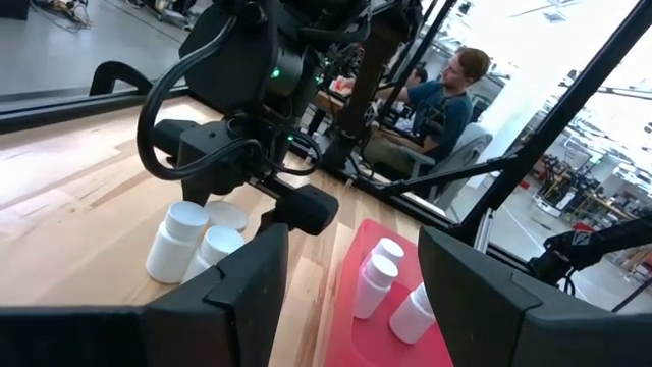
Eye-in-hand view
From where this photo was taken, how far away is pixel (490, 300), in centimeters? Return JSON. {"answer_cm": 6.7}
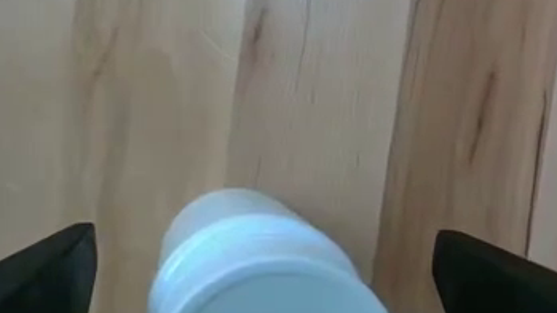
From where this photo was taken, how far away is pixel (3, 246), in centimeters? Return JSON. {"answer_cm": 12.7}
